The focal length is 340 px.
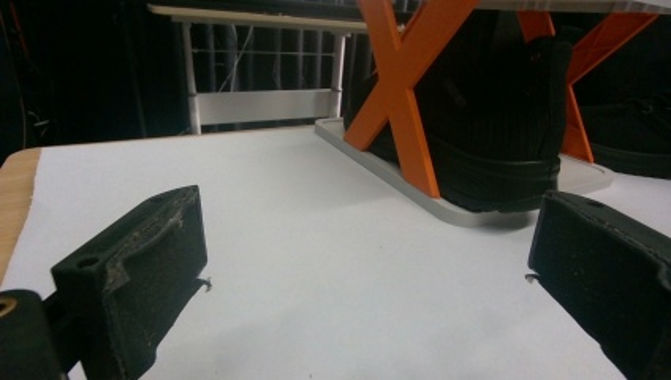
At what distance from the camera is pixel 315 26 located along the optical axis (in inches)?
52.33

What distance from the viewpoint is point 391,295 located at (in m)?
0.188

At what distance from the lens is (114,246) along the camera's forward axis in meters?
0.062

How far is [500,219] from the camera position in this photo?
0.895 feet

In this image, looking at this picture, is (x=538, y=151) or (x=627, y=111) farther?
(x=627, y=111)

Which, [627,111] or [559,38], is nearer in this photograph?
[559,38]

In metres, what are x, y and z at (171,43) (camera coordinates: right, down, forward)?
(-0.727, -0.652, 1.514)

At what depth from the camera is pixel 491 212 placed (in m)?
0.258

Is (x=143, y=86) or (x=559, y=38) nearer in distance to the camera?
(x=559, y=38)

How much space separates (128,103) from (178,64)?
27.7cm

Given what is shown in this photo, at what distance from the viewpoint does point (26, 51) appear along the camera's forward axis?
1454mm

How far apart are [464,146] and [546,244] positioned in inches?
7.29

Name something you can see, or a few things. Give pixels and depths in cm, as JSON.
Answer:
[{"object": "orange-legged stand", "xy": [407, 103], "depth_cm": 27.9}, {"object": "tabletop", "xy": [317, 262], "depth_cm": 20.9}]

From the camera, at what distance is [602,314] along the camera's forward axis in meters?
0.071

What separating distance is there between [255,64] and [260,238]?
6.599 ft

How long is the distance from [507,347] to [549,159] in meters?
0.143

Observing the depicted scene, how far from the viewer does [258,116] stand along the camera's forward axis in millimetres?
1796

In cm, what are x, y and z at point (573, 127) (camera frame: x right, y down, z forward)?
(27.2, -7.2, 38.9)
